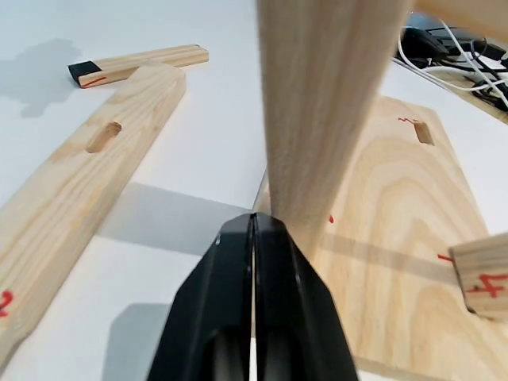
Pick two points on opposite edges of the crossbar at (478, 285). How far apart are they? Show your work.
True size: about 3.9 cm
Edges: (478, 240), (478, 315)
Apparent size = 315 - 240 = 75 px
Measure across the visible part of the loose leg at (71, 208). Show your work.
True size: about 4.4 cm
Edges: (26, 180), (99, 226)
Apparent size = sqrt((99 - 26)^2 + (226 - 180)^2) = 86 px
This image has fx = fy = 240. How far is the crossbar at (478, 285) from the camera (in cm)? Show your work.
Distance from the camera = focal length * true size / apparent size = 240 * 3.9 / 75 = 12.5 cm
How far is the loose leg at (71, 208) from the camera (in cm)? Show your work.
Distance from the camera = focal length * true size / apparent size = 240 * 4.4 / 86 = 12.3 cm
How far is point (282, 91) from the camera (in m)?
0.064
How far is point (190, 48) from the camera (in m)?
0.263
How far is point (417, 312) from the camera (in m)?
0.119
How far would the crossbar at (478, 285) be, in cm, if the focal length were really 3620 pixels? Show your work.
Distance from the camera = focal length * true size / apparent size = 3620 * 3.9 / 75 = 188.2 cm
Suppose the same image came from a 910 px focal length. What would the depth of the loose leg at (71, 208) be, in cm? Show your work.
Distance from the camera = focal length * true size / apparent size = 910 * 4.4 / 86 = 46.6 cm
